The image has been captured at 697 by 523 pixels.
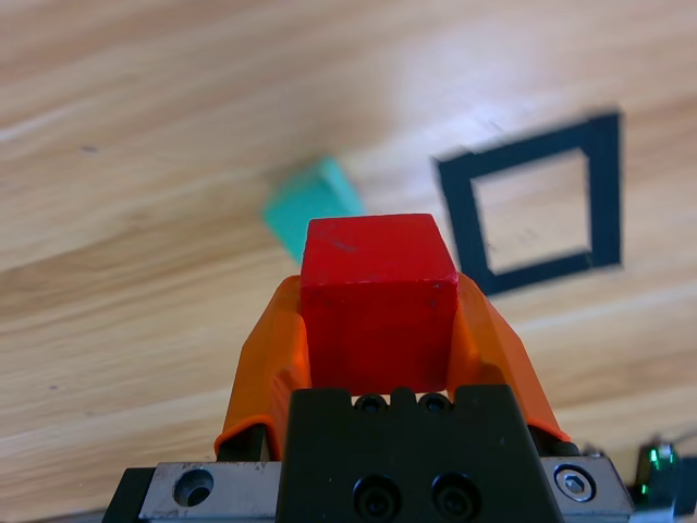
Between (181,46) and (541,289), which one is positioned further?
(541,289)

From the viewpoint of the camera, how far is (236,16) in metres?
0.213

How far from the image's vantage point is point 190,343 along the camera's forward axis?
314 millimetres

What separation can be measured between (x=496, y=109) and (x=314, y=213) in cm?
11.4

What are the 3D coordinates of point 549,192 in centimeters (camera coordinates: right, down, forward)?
(11.9, -4.3, 25.2)

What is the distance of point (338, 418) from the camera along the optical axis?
7.3 cm

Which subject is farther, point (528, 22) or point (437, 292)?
point (528, 22)

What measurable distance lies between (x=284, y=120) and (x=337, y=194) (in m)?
0.058

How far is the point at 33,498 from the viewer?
1.345 ft

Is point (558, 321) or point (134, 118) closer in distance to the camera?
point (134, 118)

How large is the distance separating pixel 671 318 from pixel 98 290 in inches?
15.58

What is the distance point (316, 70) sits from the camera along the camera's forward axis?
22.4 cm

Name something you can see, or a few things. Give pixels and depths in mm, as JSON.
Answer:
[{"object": "red cube", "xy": [378, 300], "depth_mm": 109}]

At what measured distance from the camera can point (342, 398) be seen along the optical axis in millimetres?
77

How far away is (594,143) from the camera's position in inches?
9.36

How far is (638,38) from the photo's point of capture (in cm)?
21.3

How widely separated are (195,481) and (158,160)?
0.712ft

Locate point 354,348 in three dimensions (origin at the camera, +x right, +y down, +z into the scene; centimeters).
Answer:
(0.2, 2.3, 11.7)
